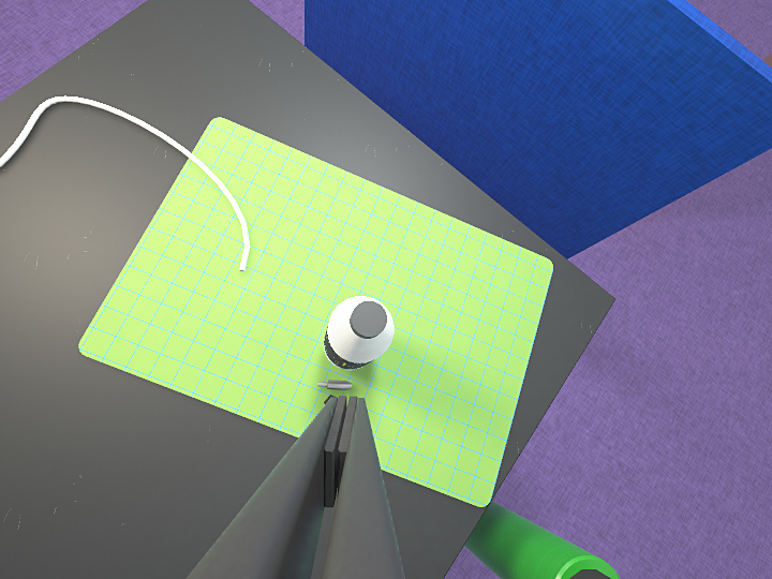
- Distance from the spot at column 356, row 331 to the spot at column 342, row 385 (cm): 16 centimeters
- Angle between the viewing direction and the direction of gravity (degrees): 17 degrees
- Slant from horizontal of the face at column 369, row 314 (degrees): 0 degrees
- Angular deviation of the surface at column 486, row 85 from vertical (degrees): 0 degrees
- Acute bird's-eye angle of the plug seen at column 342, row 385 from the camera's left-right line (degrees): 3 degrees
